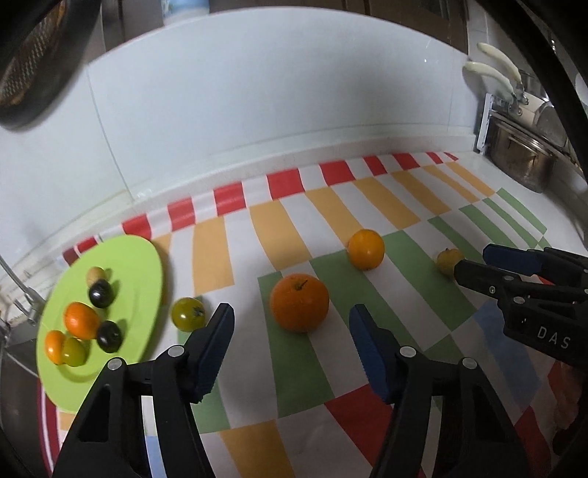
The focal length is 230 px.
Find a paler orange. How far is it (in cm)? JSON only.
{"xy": [366, 249], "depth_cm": 17.2}
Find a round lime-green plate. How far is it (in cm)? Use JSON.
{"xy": [139, 257], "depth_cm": 20.2}
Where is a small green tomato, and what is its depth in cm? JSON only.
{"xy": [188, 313], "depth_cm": 14.5}
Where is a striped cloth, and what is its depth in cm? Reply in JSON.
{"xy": [367, 205], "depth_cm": 25.0}
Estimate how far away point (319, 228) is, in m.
0.229
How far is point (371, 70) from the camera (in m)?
0.232
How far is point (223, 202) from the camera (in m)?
0.268
